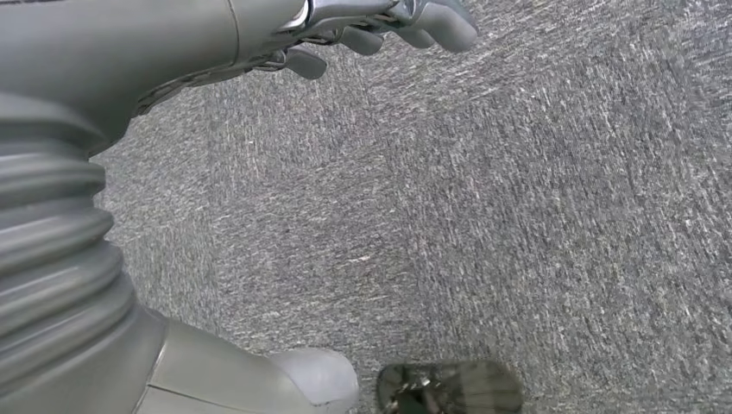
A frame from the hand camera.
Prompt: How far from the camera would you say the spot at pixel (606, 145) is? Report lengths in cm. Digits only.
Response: 44.0

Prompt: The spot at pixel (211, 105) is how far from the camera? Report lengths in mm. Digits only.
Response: 723

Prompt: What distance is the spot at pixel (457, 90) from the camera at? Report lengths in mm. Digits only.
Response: 529

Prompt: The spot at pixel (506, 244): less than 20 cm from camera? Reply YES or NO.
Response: NO

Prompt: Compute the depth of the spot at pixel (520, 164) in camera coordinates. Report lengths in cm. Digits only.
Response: 47.9

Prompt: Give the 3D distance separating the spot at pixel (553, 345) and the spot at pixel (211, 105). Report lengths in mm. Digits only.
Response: 696

